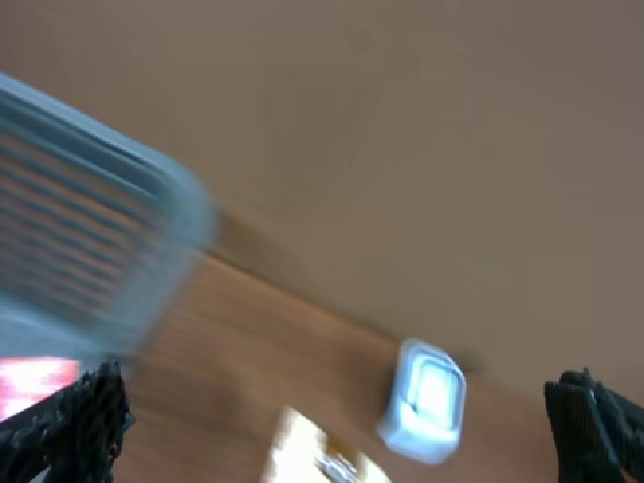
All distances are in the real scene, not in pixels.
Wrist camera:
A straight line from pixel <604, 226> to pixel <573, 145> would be 12.5 centimetres long.
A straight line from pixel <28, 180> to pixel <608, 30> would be 52.5 centimetres long.
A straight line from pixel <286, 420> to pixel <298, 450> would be 4.0 centimetres long.
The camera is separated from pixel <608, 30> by 38.1 centimetres.
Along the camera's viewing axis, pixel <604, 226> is 51.5 centimetres out.
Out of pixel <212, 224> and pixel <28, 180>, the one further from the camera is pixel <212, 224>.
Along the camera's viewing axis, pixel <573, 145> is 45.8 centimetres out.
